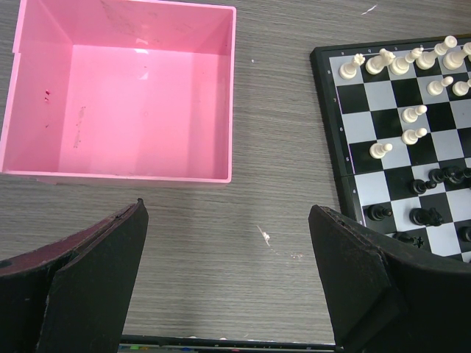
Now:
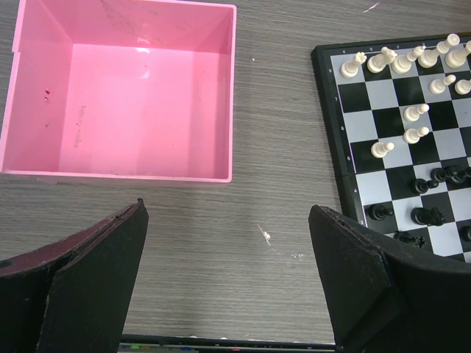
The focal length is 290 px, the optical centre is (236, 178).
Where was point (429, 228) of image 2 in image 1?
[427, 228]
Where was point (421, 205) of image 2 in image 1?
[419, 206]
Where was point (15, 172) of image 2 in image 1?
[15, 172]
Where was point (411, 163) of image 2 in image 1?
[409, 164]
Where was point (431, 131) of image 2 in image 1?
[429, 132]
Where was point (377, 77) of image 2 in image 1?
[376, 79]
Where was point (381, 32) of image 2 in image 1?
[379, 34]
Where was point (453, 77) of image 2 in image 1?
[451, 79]
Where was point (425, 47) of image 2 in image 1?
[422, 49]
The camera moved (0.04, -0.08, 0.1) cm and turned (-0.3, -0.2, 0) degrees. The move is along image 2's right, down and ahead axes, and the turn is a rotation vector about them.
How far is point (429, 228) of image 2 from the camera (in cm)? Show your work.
In image 1: (427, 228)
Lens distortion: small
Corrected for the turn = (427, 228) rotated by (0.3, 0.2, 0) degrees = (428, 227)
Shift in x = 428 - 429 = -1 px, too small to triangulate
Depth ~ 28.6 cm
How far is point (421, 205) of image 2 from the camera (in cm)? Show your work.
In image 1: (419, 206)
Lens distortion: small
Corrected for the turn = (419, 206) rotated by (0.3, 0.2, 0) degrees = (420, 205)
Shift in x = 420 - 421 = -1 px, too small to triangulate
Depth ~ 28.8 cm
